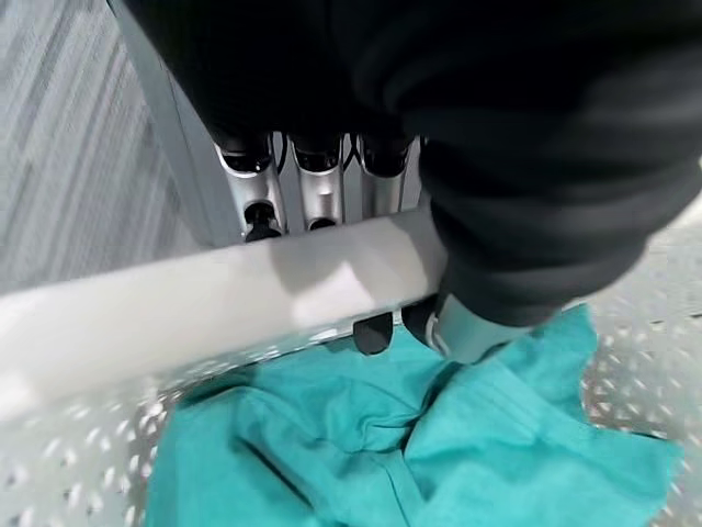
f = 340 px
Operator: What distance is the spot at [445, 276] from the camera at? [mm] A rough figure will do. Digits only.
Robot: 89
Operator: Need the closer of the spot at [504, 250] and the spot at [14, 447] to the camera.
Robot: spot at [504, 250]
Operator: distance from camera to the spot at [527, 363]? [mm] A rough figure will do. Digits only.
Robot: 200
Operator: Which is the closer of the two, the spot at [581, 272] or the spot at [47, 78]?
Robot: spot at [581, 272]
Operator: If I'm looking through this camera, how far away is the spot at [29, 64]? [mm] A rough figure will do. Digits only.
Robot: 569
